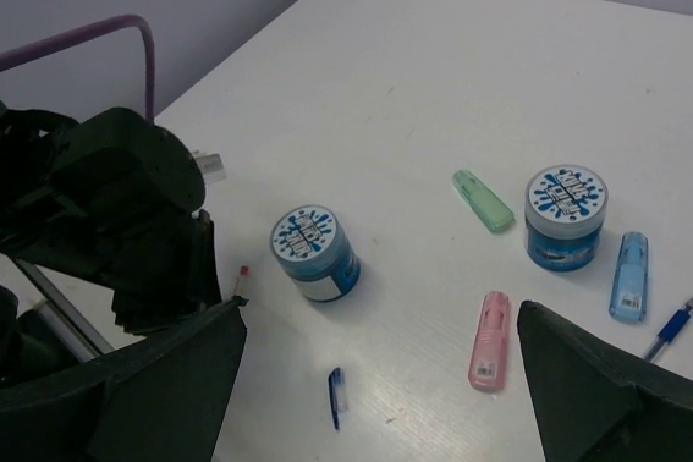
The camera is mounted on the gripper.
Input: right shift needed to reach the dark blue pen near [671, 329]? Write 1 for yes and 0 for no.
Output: 1
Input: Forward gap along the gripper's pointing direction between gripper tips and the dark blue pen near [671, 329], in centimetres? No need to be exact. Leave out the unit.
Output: 11
